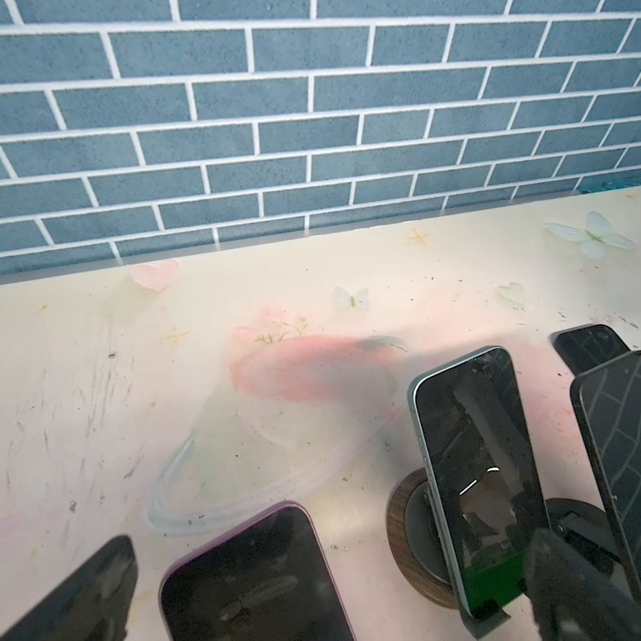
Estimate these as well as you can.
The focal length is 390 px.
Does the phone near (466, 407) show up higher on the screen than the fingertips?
Yes.
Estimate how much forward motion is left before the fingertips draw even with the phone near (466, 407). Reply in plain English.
Looking down the gripper's axis, the fingertips are behind the phone near (466, 407) by 0.125 metres.
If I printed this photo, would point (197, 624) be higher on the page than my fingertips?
No.
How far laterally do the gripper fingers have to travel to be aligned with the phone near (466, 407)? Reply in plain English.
Laterally, the phone near (466, 407) lies away from the gripper tips by 0.084 metres to the right.
